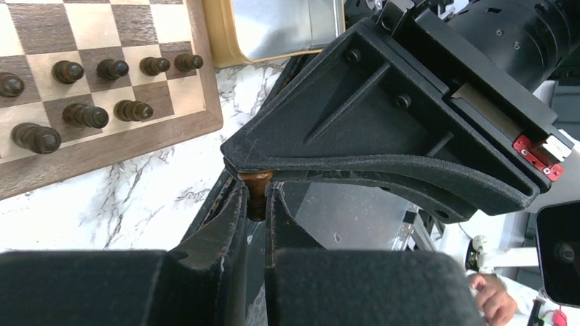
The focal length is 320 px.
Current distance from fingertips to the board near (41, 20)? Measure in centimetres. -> 18.5
